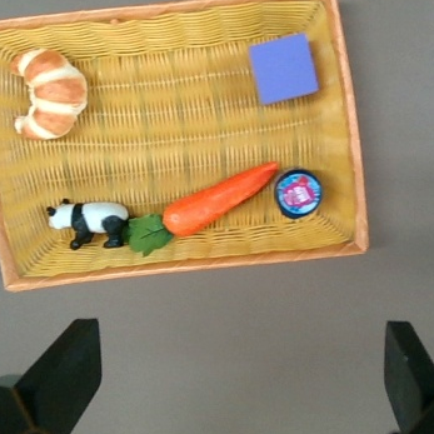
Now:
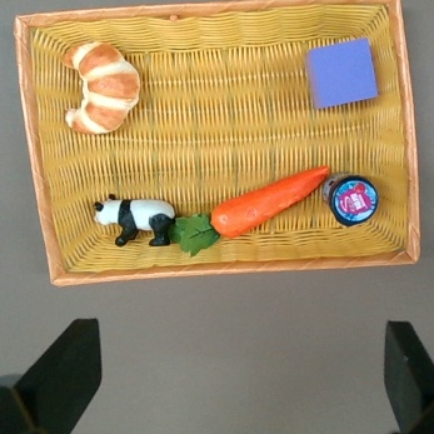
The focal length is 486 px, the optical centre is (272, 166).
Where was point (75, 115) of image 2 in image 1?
[24, 122]
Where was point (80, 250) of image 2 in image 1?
[35, 256]
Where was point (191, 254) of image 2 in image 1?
[144, 254]
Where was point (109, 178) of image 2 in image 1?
[62, 183]
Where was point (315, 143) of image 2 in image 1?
[264, 139]
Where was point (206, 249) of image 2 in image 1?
[160, 249]
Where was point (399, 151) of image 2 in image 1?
[343, 144]
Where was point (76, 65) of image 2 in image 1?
[22, 72]
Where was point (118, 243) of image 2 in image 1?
[72, 246]
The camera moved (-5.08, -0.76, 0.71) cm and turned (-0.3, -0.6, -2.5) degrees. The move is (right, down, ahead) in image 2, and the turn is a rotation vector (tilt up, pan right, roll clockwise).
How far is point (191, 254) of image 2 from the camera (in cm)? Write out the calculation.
In image 1: (144, 254)
Lens distortion: small
With the camera's turn undone = (144, 254) rotated by (0.3, 0.6, 2.5) degrees = (146, 246)
Disparity in x = 146 − 191 = -45 px
Pixels from centre = 146 − 272 = -126 px
Depth = (focal length × move right − pixels from centre × move ahead) / disparity = (486 × (-5.08) − (-126) × 0.71) / (-45) = (-2468.88 − (-89.46)) / (-45) = -2379.42 / (-45) = 52.9 cm
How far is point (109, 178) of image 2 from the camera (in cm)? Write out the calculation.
In image 1: (62, 183)
Lens distortion: small
With the camera's turn undone = (62, 183) rotated by (0.3, 0.6, 2.5) degrees = (68, 171)
Disparity in x = 68 − 109 = -41 px
Pixels from centre = 68 − 272 = -204 px
Depth = (focal length × move right − pixels from centre × move ahead) / disparity = (486 × (-5.08) − (-204) × 0.71) / (-41) = (-2468.88 − (-144.84)) / (-41) = -2324.04 / (-41) = 56.7 cm
